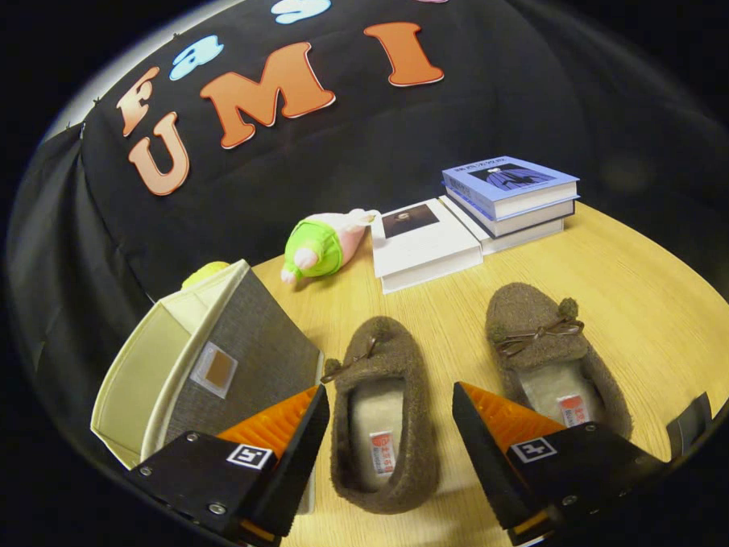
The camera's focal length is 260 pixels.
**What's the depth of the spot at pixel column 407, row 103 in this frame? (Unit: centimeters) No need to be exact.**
Roughly 57 centimeters from the viewpoint.

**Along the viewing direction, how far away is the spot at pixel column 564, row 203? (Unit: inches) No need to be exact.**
The camera is 12 inches from the spot at pixel column 564, row 203.

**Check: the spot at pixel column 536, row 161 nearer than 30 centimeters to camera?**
No

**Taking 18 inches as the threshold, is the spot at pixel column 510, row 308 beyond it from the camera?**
No

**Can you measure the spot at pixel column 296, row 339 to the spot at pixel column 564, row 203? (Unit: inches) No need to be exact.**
Estimated: 17 inches.

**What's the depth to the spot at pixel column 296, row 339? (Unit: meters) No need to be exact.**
The depth is 0.30 meters.

